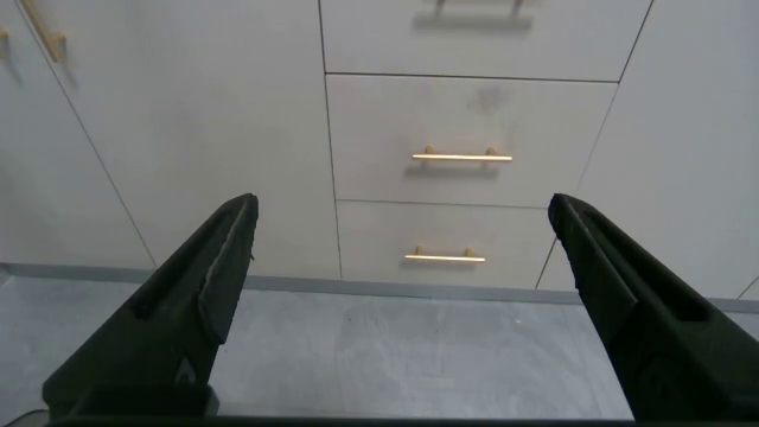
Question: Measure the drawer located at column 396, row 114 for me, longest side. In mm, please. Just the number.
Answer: 391

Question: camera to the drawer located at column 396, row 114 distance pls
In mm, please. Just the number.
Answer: 564

